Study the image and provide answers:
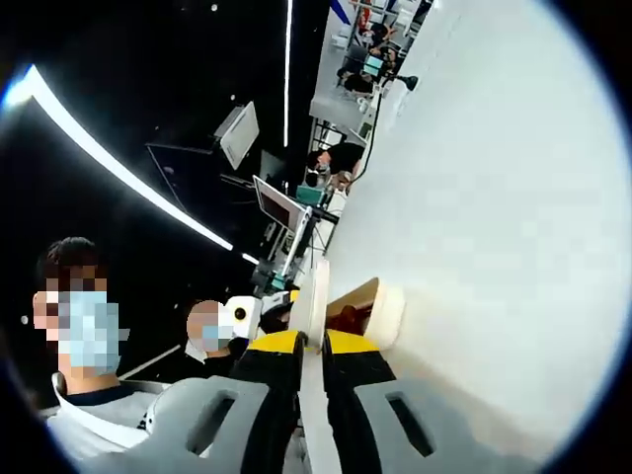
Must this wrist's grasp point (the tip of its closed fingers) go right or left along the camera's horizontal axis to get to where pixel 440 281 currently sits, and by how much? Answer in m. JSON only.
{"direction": "right", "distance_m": 0.063}

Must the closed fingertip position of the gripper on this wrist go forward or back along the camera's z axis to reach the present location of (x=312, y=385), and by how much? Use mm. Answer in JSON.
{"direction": "forward", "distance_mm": 99}

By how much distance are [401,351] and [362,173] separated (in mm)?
614

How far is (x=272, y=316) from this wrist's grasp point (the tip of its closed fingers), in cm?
26.3

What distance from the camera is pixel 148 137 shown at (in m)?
1.732

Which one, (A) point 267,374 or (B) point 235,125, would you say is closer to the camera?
(A) point 267,374

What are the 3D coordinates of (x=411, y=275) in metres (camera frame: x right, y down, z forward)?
(0.073, 0.029, 0.141)

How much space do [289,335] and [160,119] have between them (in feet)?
9.490

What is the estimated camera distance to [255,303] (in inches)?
13.71

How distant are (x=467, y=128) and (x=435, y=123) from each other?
8.1 cm

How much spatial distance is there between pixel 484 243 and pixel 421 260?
0.060 metres

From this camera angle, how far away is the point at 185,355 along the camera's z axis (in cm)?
367.6

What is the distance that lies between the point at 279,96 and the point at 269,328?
4.776 metres

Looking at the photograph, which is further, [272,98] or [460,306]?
[272,98]

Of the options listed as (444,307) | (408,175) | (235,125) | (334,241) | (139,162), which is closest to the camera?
(444,307)

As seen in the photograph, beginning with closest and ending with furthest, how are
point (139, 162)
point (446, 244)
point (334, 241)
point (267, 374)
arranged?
point (267, 374) → point (446, 244) → point (334, 241) → point (139, 162)

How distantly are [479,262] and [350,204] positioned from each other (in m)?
0.597

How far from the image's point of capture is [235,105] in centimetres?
285.4

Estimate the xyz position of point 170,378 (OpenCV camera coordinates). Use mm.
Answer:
(-3180, 3178, 3010)

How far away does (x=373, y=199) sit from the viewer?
35.9 centimetres

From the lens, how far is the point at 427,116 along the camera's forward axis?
0.701 feet

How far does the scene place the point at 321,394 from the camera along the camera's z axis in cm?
18.3

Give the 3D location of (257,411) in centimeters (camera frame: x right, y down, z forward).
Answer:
(-1.6, 5.0, 4.3)

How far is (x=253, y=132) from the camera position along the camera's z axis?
334.5cm

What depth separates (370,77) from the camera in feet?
9.703

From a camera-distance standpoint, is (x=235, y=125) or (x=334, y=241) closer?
(x=334, y=241)

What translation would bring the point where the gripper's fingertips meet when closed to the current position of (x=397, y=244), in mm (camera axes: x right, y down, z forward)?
(70, -48, 62)
